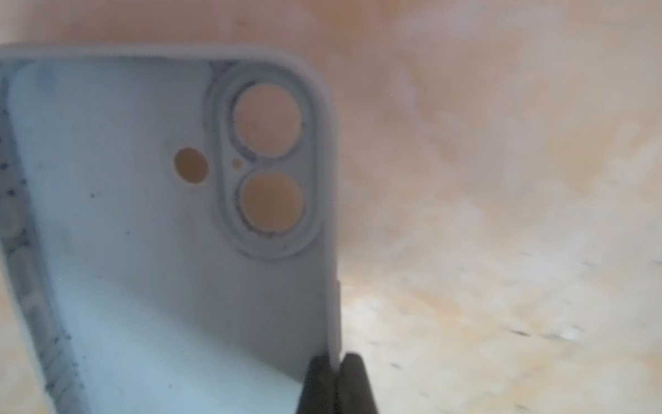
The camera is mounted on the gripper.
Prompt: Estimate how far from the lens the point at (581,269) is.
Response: about 13.6 cm

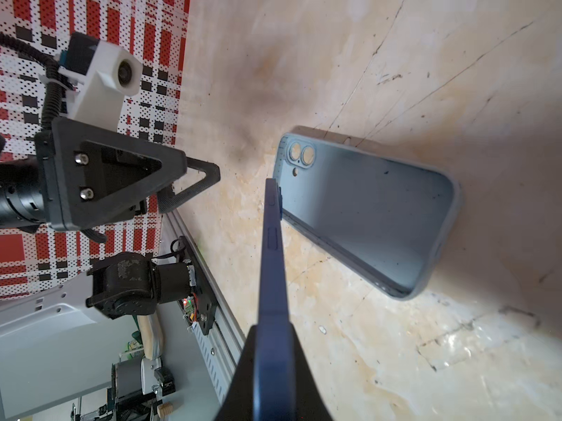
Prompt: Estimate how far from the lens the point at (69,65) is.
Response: about 17.9 cm

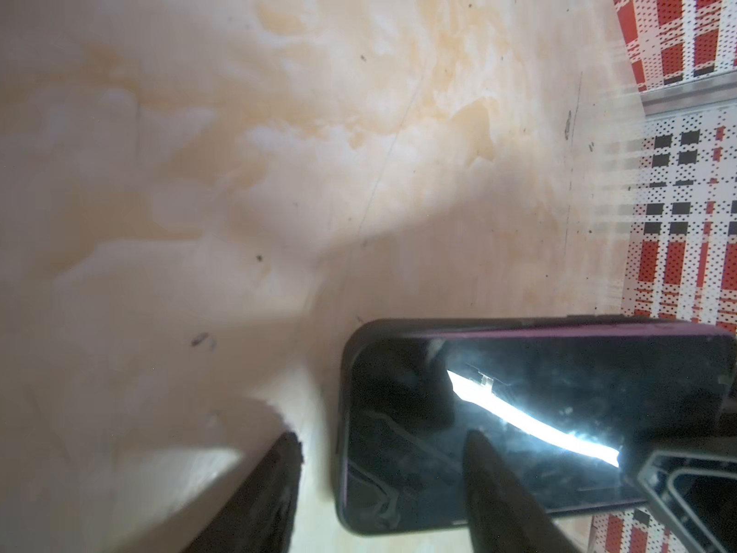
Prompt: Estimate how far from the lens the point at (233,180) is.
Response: about 8.0 cm

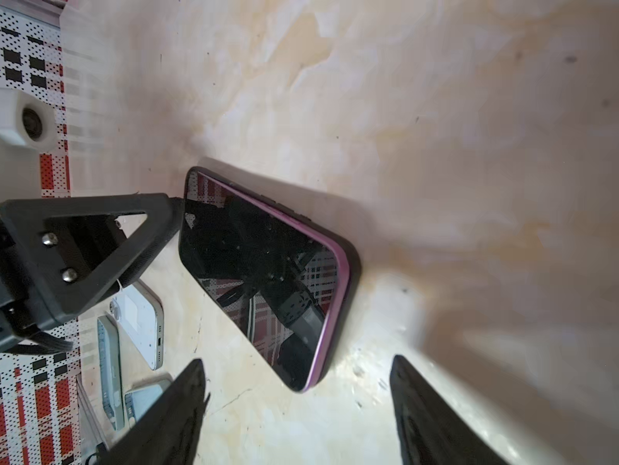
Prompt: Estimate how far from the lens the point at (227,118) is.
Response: about 16.8 cm

